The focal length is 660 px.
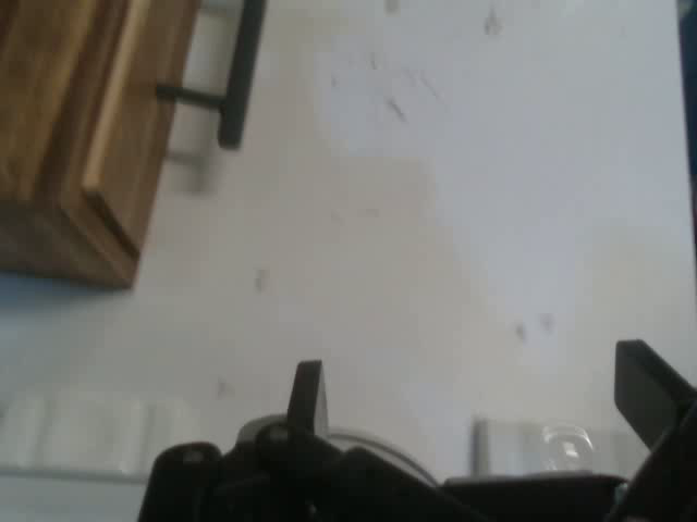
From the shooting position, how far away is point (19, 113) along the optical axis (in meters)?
0.294

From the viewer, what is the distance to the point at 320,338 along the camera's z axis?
41.6 cm

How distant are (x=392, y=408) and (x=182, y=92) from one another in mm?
234

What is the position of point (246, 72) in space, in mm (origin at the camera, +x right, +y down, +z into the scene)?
(-66, -121, 424)

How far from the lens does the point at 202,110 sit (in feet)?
1.517

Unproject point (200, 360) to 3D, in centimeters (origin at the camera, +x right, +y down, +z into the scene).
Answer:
(-9.0, 6.1, 40.0)

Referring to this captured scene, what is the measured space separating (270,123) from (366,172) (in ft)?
0.255

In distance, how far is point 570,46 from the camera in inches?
20.70

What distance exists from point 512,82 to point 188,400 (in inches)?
13.08

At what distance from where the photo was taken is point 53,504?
14.29 inches

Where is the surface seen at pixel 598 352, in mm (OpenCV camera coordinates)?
(165, 62, 439)

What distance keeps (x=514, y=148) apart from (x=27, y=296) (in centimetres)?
34.3

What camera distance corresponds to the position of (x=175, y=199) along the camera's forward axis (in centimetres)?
43.8

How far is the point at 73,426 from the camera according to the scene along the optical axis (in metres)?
0.370

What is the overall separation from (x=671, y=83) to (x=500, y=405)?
30.9 cm

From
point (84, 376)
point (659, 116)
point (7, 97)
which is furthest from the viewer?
point (659, 116)

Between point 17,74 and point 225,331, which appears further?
point 225,331

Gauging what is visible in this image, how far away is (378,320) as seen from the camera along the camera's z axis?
0.426 metres

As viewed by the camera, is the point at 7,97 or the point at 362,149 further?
the point at 362,149

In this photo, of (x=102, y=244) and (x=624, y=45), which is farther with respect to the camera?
(x=624, y=45)

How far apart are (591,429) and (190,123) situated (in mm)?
333

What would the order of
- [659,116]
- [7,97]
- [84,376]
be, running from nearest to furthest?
[7,97]
[84,376]
[659,116]

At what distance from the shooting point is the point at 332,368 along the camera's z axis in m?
0.410
